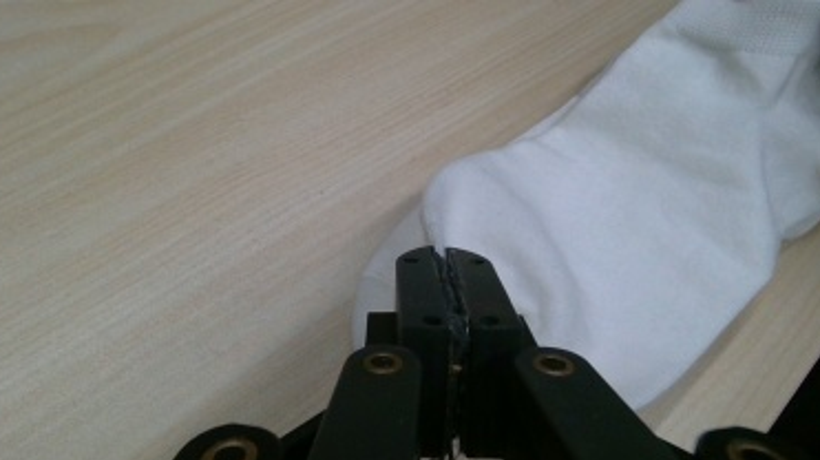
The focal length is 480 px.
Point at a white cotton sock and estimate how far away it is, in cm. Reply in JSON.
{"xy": [628, 213], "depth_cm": 15.3}
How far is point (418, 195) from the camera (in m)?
0.159
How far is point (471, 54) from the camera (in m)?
0.191
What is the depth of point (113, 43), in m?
0.168
